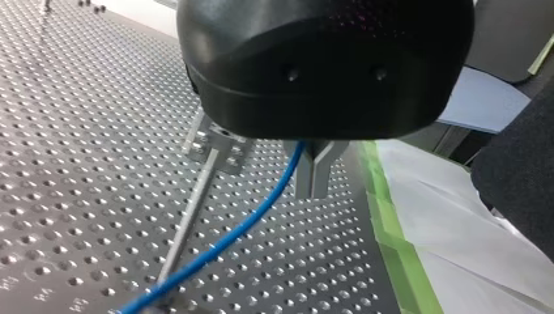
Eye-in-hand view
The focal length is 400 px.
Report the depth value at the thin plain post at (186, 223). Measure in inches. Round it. I'd estimate 9 inches.
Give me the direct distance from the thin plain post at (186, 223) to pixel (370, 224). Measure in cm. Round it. ~28 centimeters
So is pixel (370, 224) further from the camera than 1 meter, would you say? No.
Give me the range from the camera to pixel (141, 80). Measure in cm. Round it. Looks like 55 centimeters.
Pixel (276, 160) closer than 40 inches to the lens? Yes.
